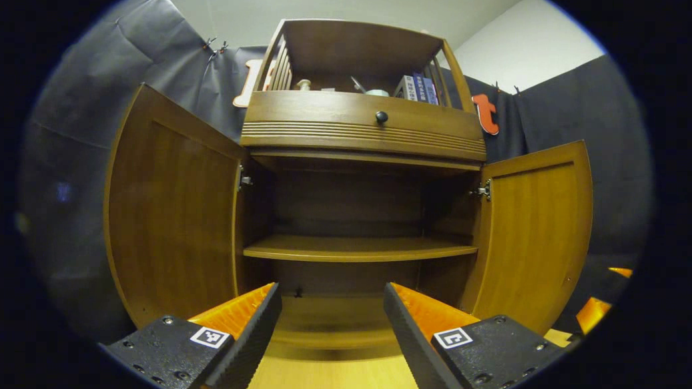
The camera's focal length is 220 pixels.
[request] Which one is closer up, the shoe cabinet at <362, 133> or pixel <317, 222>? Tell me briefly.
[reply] Should be the shoe cabinet at <362, 133>.
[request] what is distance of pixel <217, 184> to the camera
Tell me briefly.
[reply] 277 millimetres or so.
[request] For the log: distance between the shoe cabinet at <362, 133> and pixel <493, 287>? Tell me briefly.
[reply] Roughly 443 millimetres in a straight line.
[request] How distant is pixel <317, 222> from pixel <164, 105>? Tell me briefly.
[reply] Roughly 610 millimetres.
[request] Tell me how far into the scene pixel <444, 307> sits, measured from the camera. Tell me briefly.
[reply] Approximately 95 millimetres.
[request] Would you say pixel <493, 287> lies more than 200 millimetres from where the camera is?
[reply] Yes
